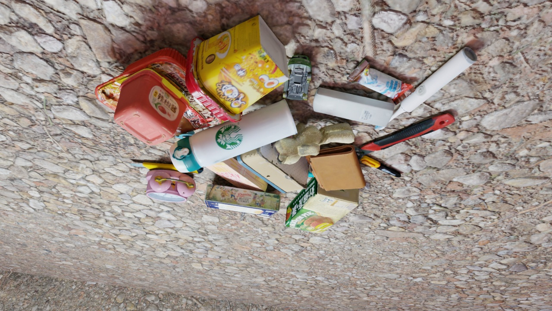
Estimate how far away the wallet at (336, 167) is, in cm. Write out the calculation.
Edges: (314, 177), (359, 163)
Actual size ~ 10.2 cm
Apparent size = sqrt((359 - 314)**2 + (177 - 163)**2) = 47 px
Focal length ~ 400 px
Depth = focal length * actual size / apparent size = 400 * 10.2 / 47 = 86.8 cm
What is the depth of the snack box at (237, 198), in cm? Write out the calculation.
Edges: (205, 195), (279, 206)
Actual size ~ 19.4 cm
Apparent size = sqrt((279 - 205)**2 + (206 - 195)**2) = 75 px
Depth = focal length * actual size / apparent size = 400 * 19.4 / 75 = 103.5 cm
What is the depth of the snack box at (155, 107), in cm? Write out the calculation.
Edges: (121, 84), (179, 126)
Actual size ~ 10.5 cm
Apparent size = sqrt((179 - 121)**2 + (126 - 84)**2) = 72 px
Depth = focal length * actual size / apparent size = 400 * 10.5 / 72 = 58.3 cm
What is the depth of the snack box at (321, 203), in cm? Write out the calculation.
Edges: (288, 205), (358, 204)
Actual size ~ 18.3 cm
Apparent size = sqrt((358 - 288)**2 + (205 - 204)**2) = 70 px
Depth = focal length * actual size / apparent size = 400 * 18.3 / 70 = 104.6 cm
